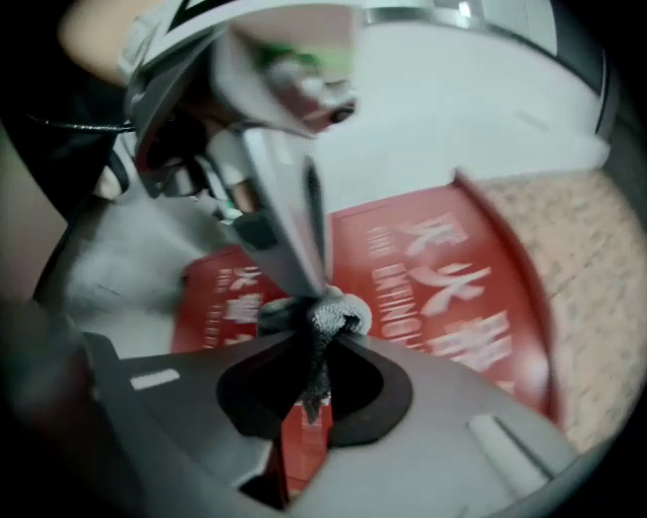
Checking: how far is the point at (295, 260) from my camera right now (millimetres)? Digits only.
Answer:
71
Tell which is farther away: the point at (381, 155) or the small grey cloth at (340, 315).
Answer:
point at (381, 155)
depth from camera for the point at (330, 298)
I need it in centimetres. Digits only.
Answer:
10.5
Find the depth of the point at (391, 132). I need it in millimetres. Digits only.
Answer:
293
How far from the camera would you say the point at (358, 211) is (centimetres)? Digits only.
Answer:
20.2
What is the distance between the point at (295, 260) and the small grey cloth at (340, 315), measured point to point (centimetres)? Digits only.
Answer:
5.3
